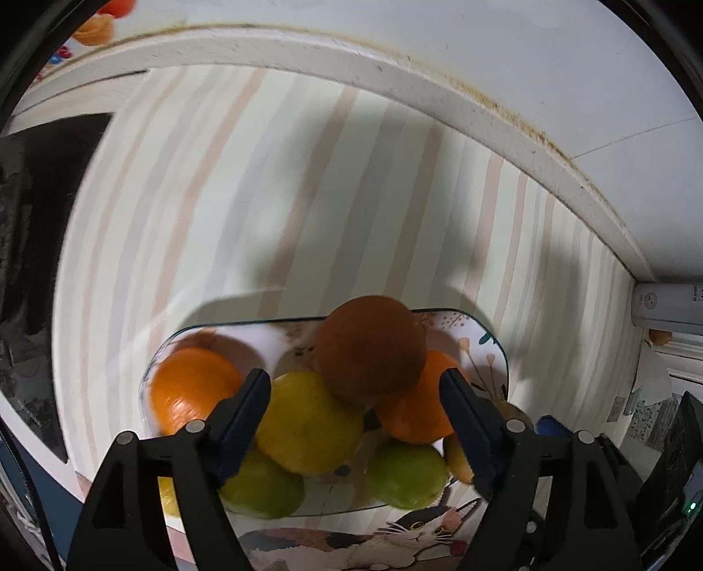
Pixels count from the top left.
> For the spot at (557, 182) and the spot at (193, 345), which is farther from the camera?
(A) the spot at (557, 182)
(B) the spot at (193, 345)
(A)
> From the camera, how far is the spot at (515, 232)?
(A) 12 centimetres
(B) 21 centimetres
(B)
> Give me the range from the camera to the spot at (331, 410).
(A) 13 centimetres
(B) 27 centimetres
(A)
> how far away is the spot at (247, 285) from the camera in this shot
(A) 17 centimetres
(B) 4 centimetres
(C) 8 centimetres
(A)
> Which has more distance from the camera: the spot at (359, 339) or the spot at (422, 280)?
(A) the spot at (359, 339)
(B) the spot at (422, 280)
(B)
